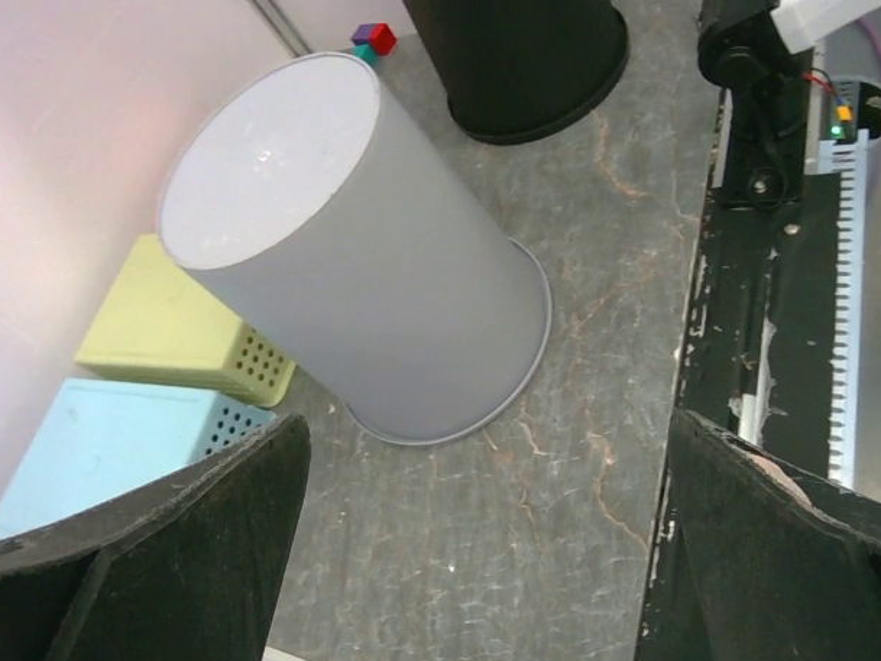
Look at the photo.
- the large container at (x=327, y=227) sideways distance from gripper: Left 10 cm.
- axial distance tip to the large container at (x=327, y=227): 23 cm.
